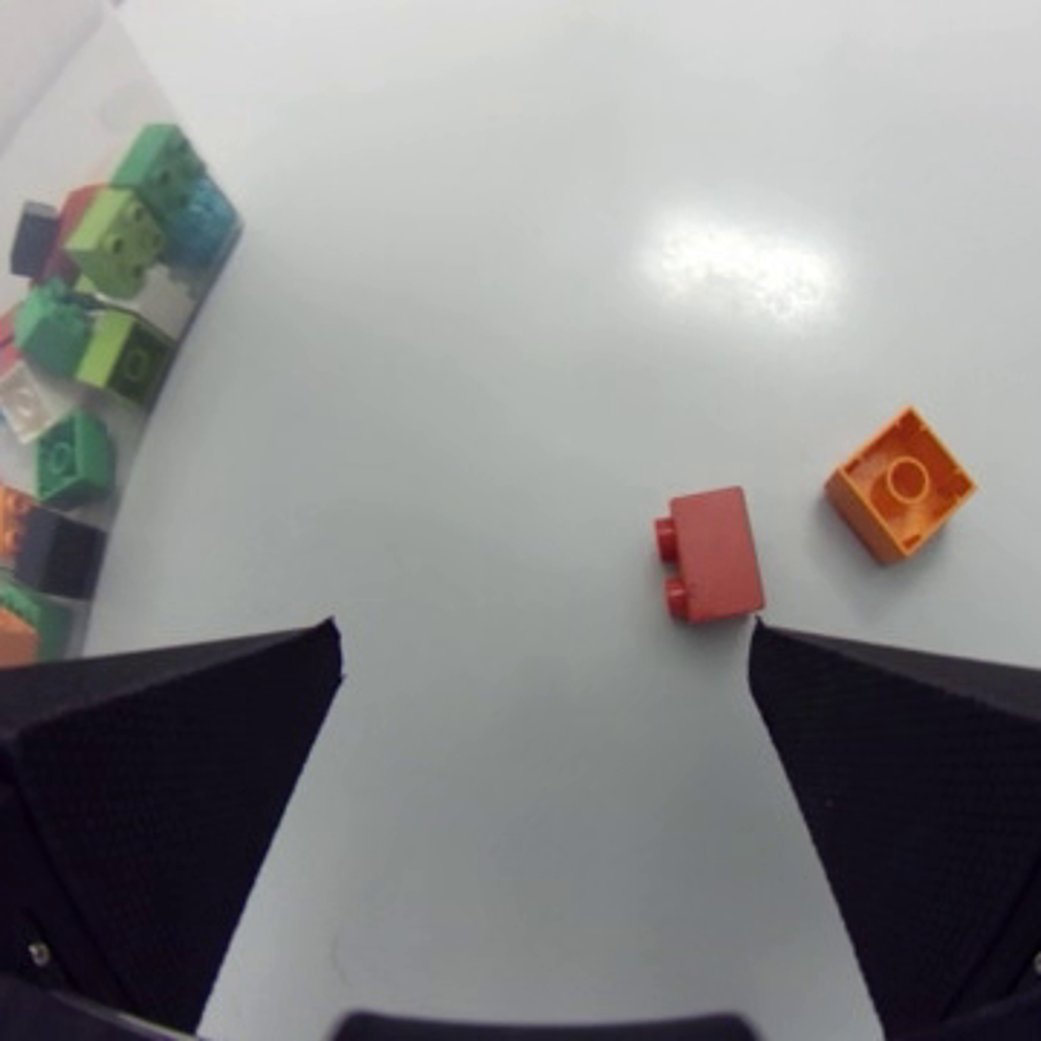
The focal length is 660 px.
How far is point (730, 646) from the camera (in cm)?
17.9
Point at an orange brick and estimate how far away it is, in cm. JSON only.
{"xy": [900, 484], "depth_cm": 16.8}
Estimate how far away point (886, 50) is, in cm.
22.8
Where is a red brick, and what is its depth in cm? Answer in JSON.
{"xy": [712, 556], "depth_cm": 15.6}
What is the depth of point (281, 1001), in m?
0.167
